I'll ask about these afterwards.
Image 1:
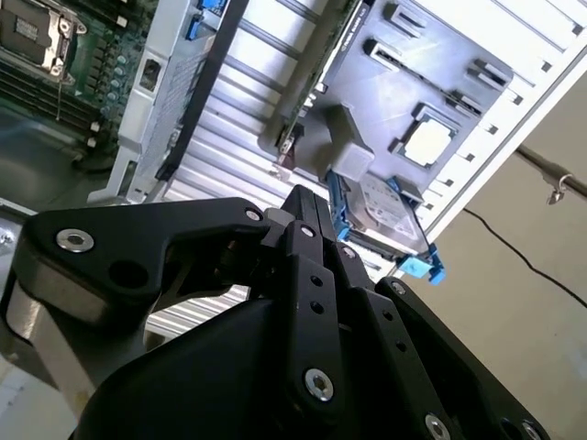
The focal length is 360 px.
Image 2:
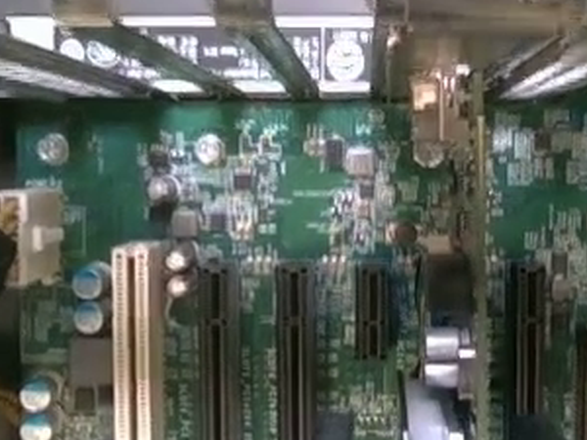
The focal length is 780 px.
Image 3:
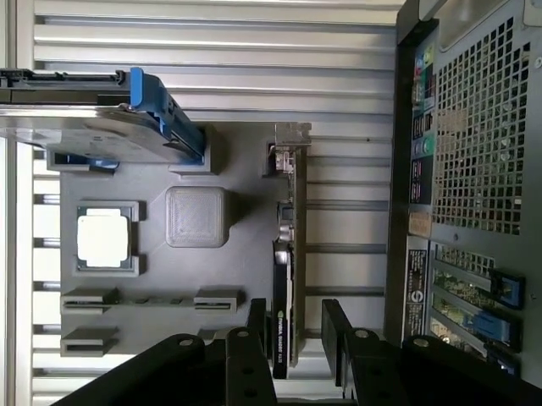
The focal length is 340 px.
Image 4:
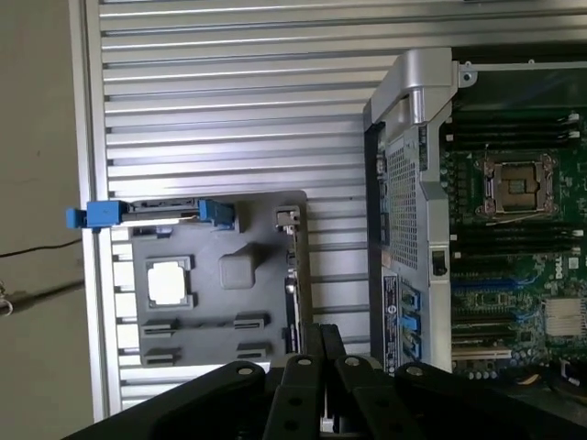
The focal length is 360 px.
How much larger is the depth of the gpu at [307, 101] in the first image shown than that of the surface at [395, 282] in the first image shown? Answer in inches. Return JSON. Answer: {"result_in": 8.5}
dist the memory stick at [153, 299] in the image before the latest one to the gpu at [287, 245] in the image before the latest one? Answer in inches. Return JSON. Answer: {"result_in": 5.7}
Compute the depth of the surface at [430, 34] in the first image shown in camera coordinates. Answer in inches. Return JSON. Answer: {"result_in": 14.6}
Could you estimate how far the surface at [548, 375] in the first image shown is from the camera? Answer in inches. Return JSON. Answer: {"result_in": 80.0}
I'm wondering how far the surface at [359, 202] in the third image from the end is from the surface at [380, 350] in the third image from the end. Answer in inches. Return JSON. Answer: {"result_in": 1.6}
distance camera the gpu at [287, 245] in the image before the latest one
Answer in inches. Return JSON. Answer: {"result_in": 8.9}
